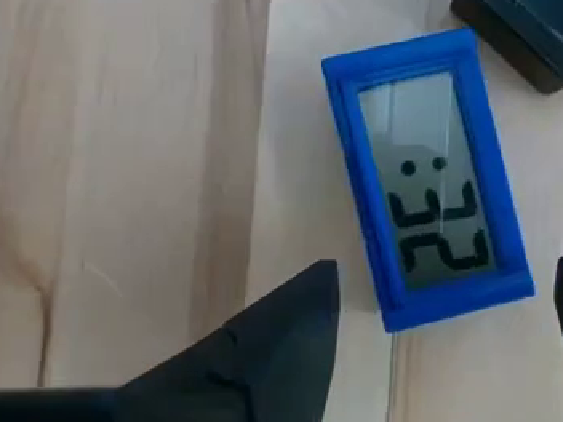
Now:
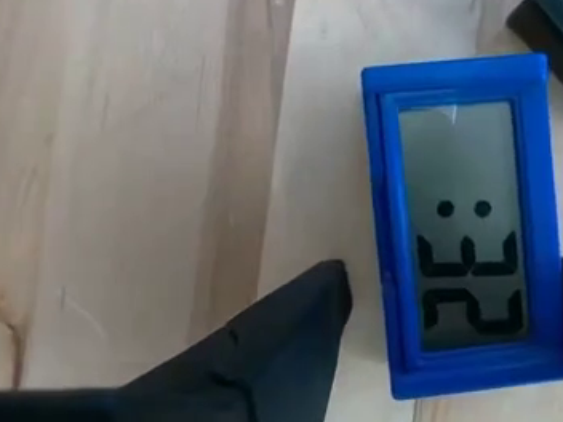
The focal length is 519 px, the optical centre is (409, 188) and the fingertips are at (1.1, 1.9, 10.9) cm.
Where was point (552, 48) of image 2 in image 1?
[485, 24]
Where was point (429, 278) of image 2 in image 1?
[403, 228]
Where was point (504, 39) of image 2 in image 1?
[448, 22]
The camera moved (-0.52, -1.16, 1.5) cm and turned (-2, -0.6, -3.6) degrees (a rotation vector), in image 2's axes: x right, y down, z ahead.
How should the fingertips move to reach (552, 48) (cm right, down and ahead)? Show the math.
In image 1: (485, 24)
Lens distortion: small
With the camera's turn undone = (485, 24) rotated by (2, 0.6, 3.6) degrees = (502, 9)
Parallax in x = 502 - 552 = -50 px
Pixels from centre = 502 - 409 = 93 px
Depth = (focal length × move right - pixels from centre × move ahead) / parallax = (519 × (-0.52) - 93 × 1.5) / (-50) = (-269.88 - 139.5) / (-50) = -409.38 / (-50) = 8.2 cm
Right of the camera = (x - centre x) × depth / focal length = (552 - 409) × 8.2 / 519 = 2.3 cm
Down from the camera = (y - centre y) × depth / focal length = (48 - 188) × 8.2 / 519 = -2.2 cm
Offset = (right, down, depth) - fingertips = (2.3, -2.2, 8.2) - (1.1, 1.9, 10.9) = (1.2, -4.1, -2.7) cm
If I closed now, would that point be between the fingertips? no
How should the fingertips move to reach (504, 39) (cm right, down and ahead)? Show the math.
In image 1: (448, 22)
Lens distortion: small
With the camera's turn undone = (448, 22) rotated by (2, 0.6, 3.6) degrees = (465, 5)
Parallax in x = 465 - 504 = -39 px
Pixels from centre = 465 - 409 = 56 px
Depth = (focal length × move right - pixels from centre × move ahead) / parallax = (519 × (-0.52) - 56 × 1.5) / (-39) = (-269.88 - 84) / (-39) = -353.88 / (-39) = 9.1 cm
Right of the camera = (x - centre x) × depth / focal length = (504 - 409) × 9.1 / 519 = 1.7 cm
Down from the camera = (y - centre y) × depth / focal length = (39 - 188) × 9.1 / 519 = -2.6 cm
Offset = (right, down, depth) - fingertips = (1.7, -2.6, 9.1) - (1.1, 1.9, 10.9) = (0.6, -4.5, -1.8) cm
If I closed now, would that point be between the fingertips? no
